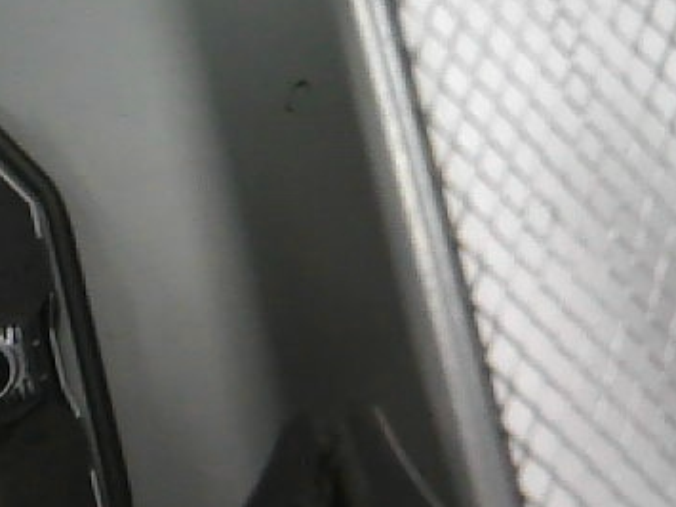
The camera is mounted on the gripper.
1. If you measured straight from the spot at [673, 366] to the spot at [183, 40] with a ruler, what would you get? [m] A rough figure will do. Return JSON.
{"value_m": 0.80}
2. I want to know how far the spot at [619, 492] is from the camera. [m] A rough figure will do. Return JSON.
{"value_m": 0.19}
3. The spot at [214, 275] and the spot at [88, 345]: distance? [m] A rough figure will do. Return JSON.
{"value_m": 0.14}
